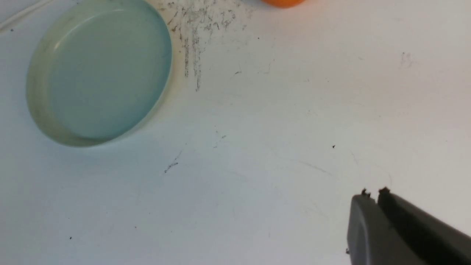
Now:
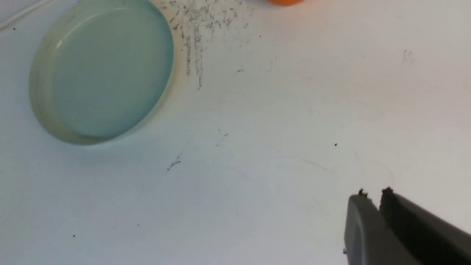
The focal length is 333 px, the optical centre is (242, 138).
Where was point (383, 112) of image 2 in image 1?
[381, 114]
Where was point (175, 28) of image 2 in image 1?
[173, 29]
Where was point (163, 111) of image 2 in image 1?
[160, 112]
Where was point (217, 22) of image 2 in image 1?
[215, 23]
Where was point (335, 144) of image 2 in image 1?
[333, 146]
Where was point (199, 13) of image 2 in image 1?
[197, 14]
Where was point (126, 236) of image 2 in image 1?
[123, 238]
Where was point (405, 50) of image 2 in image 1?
[403, 52]
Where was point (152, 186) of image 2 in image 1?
[149, 187]
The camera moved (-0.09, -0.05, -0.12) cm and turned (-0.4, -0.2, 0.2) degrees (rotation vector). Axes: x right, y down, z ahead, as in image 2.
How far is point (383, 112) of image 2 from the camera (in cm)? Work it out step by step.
Same point in image 1: (381, 114)
Lens distortion: small
With the camera's turn undone = (381, 114) rotated by (0.4, 0.2, -0.2) degrees = (382, 111)
Parallax in x = 382 − 383 = -1 px, too small to triangulate
Depth by eye ≈ 30.5 cm
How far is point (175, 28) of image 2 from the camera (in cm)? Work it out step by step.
Same point in image 1: (173, 29)
Lens distortion: small
With the camera's turn undone = (173, 29) rotated by (0.4, 0.2, -0.2) degrees = (174, 27)
Parallax in x = 174 − 175 = -1 px, too small to triangulate
Depth by eye ≈ 38.5 cm
